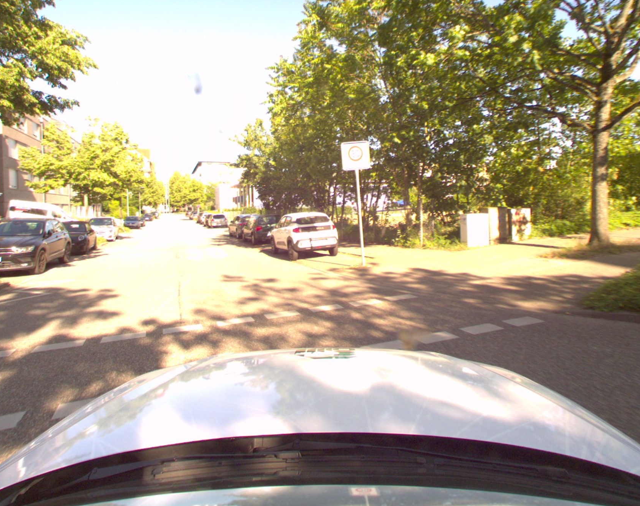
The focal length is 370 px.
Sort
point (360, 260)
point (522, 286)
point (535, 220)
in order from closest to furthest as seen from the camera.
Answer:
point (522, 286) → point (360, 260) → point (535, 220)

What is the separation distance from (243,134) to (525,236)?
2125 centimetres

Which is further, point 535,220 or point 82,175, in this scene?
point 82,175

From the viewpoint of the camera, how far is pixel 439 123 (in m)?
12.0

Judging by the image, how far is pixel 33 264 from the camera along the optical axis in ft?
34.1

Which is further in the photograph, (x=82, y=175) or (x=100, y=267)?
(x=82, y=175)

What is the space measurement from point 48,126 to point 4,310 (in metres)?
17.8

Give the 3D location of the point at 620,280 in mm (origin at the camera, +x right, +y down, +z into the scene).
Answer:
(4243, 369, 5317)

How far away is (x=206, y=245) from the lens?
18.4 metres

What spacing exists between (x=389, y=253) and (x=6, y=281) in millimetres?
9699

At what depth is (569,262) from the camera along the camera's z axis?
26.4 feet

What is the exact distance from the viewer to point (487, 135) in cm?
1049

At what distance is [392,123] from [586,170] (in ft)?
38.0

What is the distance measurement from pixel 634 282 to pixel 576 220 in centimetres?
888

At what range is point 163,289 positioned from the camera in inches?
316

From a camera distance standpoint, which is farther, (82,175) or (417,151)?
(82,175)

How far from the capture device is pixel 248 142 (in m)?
28.1

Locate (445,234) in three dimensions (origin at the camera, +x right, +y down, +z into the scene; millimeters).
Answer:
(4043, -623, 11936)

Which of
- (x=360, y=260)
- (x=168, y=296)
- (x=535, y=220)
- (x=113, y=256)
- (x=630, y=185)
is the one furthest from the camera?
(x=630, y=185)

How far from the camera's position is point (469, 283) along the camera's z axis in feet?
23.3

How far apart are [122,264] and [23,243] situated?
2757 millimetres

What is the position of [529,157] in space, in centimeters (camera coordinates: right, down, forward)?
(742, -337, 1280)

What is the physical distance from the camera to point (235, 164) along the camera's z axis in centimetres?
3005
